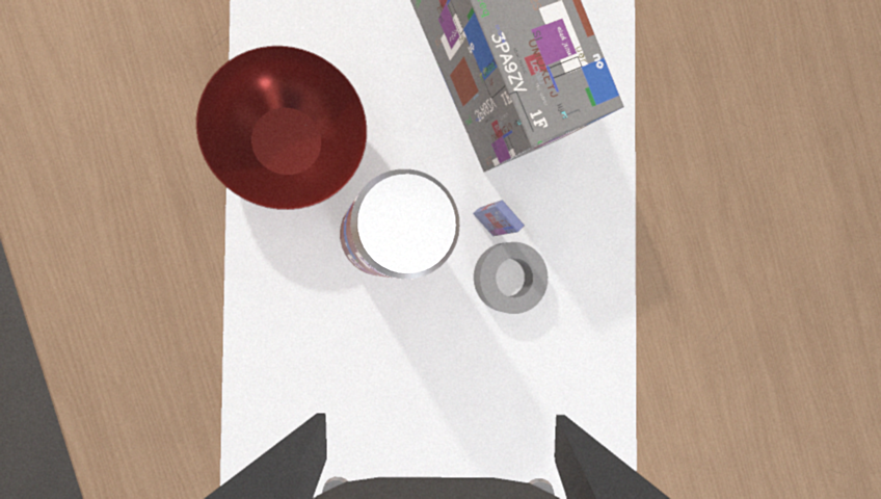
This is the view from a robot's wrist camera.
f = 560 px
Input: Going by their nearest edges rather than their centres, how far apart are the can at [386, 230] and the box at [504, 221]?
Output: 0.045 m
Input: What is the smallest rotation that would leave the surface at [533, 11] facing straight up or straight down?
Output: 0 degrees
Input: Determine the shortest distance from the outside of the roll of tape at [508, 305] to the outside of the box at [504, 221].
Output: 0.007 m
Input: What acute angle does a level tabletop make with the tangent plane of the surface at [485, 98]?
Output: 90 degrees
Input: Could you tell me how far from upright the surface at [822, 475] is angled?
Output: 90 degrees
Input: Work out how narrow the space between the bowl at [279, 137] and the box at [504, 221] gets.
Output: 0.101 m
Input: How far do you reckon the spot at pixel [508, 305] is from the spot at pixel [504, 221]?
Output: 0.073 m
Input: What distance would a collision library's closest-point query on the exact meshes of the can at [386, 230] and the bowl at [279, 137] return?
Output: 0.012 m
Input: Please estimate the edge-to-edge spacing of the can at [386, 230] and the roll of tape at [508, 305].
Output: 0.049 m
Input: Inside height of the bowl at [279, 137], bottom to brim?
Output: 0.044 m
